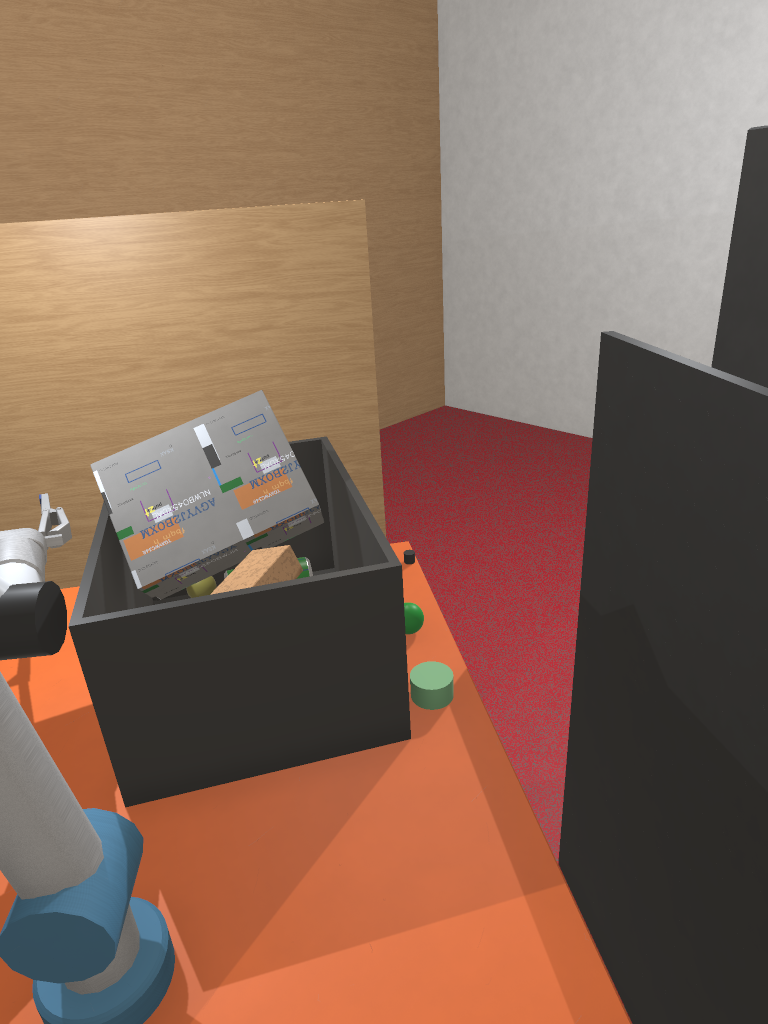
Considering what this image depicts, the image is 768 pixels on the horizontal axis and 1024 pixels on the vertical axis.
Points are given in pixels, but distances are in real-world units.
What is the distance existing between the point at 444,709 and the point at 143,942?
14.88 inches

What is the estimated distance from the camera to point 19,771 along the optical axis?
410 mm

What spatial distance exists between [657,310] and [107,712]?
3.695 metres

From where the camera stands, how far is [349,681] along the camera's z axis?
685mm

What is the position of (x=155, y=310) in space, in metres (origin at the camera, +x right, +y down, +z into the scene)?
(-0.413, -0.364, 1.220)

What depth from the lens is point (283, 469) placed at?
31.56 inches

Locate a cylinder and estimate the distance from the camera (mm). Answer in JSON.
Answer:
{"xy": [431, 685], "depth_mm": 772}

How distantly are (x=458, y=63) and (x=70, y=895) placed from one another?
181.52 inches

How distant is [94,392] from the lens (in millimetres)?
1260

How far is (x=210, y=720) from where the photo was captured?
661 mm

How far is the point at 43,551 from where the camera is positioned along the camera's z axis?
0.748m

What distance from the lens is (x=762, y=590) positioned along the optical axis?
2.537 feet

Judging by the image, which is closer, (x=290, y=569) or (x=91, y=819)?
(x=91, y=819)

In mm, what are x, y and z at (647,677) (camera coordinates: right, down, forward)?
(416, 261, 1064)

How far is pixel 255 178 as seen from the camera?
11.284 feet

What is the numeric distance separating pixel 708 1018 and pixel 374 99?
4.207m

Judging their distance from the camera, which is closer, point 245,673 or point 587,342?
point 245,673

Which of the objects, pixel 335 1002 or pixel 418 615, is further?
pixel 418 615
